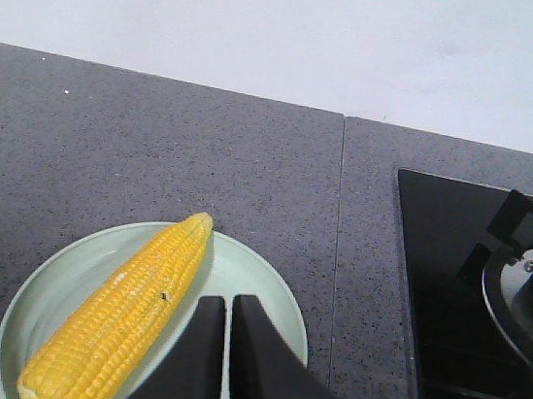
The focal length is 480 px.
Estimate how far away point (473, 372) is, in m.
0.346
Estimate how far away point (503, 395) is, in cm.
33.5
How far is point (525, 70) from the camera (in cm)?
52.8
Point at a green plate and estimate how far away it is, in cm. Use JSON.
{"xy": [233, 270], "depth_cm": 37.7}
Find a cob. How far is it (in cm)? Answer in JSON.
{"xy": [71, 379], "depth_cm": 26.0}
